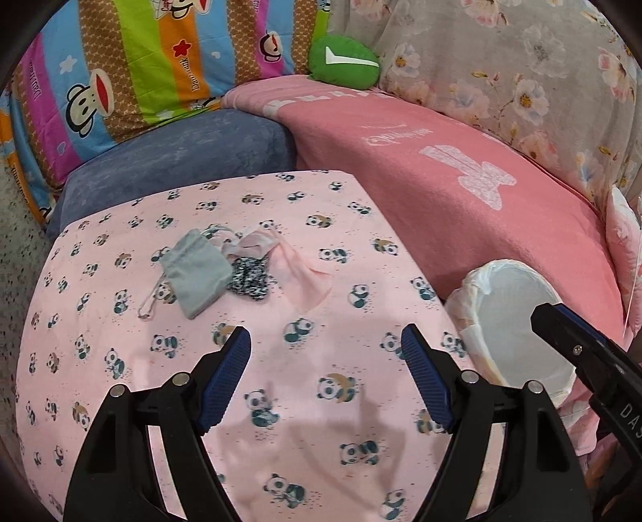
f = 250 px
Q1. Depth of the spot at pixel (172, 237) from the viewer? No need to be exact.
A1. 30 cm.

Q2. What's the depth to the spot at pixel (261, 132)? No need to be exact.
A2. 62 cm.

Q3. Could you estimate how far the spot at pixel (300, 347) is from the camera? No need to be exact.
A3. 23 cm.

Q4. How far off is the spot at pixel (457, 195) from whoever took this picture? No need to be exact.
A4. 39 cm.

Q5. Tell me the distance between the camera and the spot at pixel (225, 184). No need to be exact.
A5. 40 cm.

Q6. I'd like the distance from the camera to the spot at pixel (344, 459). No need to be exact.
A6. 16 cm.

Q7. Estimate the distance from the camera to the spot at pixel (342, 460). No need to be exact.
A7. 16 cm.

